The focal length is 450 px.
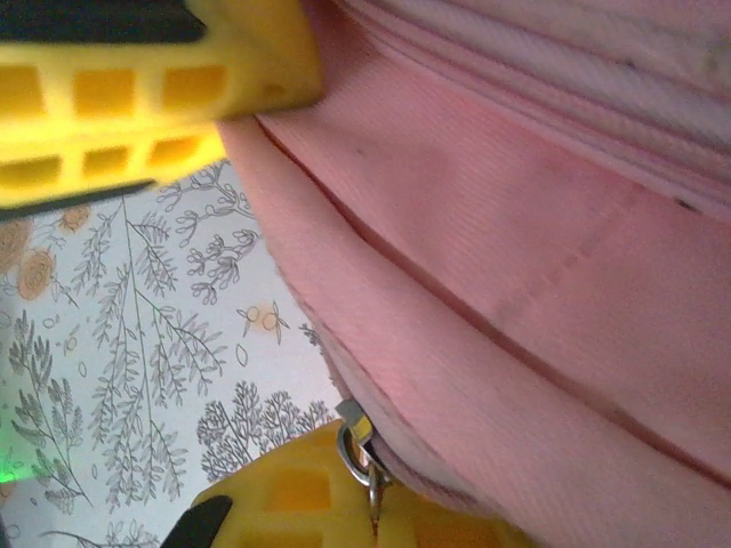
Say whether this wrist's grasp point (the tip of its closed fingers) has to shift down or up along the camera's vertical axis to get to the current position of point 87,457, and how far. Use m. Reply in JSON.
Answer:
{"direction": "down", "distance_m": 0.044}

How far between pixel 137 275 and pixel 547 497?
8.01 inches

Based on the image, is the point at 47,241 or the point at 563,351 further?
the point at 47,241

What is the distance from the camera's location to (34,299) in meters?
0.235

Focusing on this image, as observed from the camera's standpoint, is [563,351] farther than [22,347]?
No

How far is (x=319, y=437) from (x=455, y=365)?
31mm

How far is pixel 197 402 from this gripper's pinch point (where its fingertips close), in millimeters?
110

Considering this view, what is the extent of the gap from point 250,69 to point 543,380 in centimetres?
6.6

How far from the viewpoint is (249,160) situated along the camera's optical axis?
0.080 m

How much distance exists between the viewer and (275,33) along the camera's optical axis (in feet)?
0.228

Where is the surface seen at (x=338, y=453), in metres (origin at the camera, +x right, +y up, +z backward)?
(-0.005, -0.031, -0.077)

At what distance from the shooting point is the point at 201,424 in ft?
0.569

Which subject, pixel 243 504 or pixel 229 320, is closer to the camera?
pixel 243 504

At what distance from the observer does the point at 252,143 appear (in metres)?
0.081

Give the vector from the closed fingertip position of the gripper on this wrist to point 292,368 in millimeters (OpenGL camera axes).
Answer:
(-29, 1, -72)

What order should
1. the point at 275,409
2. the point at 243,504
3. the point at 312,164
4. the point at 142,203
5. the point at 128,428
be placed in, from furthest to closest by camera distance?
the point at 142,203, the point at 128,428, the point at 275,409, the point at 312,164, the point at 243,504

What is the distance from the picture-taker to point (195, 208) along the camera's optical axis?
0.686 ft

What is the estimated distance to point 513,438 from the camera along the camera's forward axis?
63 millimetres

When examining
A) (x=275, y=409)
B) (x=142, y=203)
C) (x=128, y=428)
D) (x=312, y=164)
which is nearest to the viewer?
(x=312, y=164)

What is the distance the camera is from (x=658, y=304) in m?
0.075

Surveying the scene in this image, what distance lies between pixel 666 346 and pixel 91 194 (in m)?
0.100

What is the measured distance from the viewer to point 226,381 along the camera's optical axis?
0.175m

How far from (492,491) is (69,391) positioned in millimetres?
215

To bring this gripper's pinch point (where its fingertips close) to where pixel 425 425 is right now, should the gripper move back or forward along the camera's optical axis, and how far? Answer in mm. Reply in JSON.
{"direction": "back", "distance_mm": 27}

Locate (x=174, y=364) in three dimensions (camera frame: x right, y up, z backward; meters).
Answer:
(-0.082, -0.038, -0.187)

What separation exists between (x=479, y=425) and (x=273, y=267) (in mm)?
132

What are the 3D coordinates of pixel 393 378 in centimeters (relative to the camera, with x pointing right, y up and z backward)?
(0.4, -1.6, -7.0)
